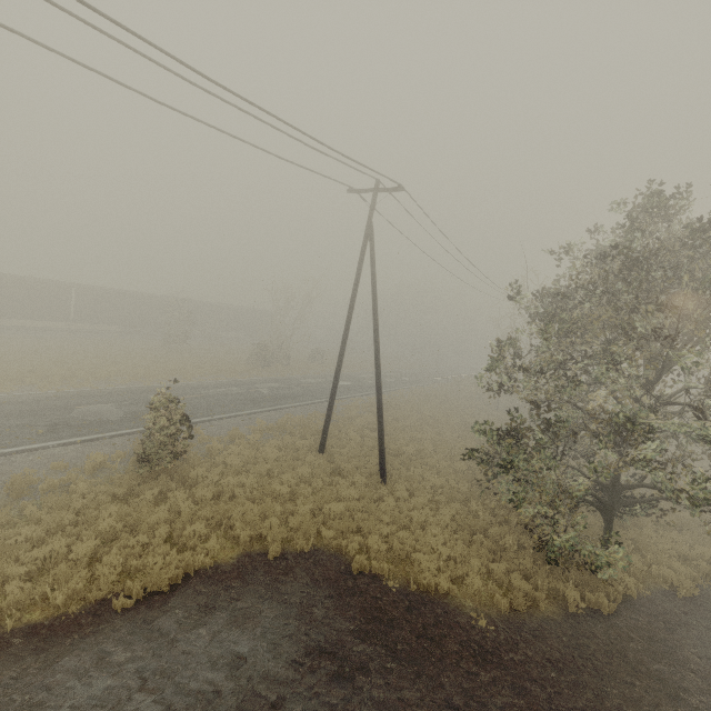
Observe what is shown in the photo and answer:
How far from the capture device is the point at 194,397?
21.6 meters

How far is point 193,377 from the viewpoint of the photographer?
27516 mm

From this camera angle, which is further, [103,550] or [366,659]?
[103,550]

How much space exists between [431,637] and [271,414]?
15.3 meters

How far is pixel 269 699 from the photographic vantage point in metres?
6.28

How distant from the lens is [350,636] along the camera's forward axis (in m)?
7.74

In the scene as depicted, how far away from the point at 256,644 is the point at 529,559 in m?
7.75

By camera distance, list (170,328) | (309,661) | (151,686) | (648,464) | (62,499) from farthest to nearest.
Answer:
(170,328) → (62,499) → (648,464) → (309,661) → (151,686)

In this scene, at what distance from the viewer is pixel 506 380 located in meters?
11.1

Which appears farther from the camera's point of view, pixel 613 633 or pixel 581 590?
pixel 581 590

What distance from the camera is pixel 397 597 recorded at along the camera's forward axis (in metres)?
9.01

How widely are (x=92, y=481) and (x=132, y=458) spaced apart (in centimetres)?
158

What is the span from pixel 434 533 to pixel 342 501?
131 inches

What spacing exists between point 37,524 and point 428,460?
14.4 m

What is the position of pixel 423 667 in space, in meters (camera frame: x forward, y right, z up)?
(7.29, 1.40, -6.39)

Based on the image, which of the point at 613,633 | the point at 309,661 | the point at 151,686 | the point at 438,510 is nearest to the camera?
the point at 151,686

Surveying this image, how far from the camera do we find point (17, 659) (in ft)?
20.5

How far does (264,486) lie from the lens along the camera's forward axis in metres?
12.0

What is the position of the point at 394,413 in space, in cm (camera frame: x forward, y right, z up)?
(2541, 282, -417)

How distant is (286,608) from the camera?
820cm

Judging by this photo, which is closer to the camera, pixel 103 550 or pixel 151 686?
pixel 151 686
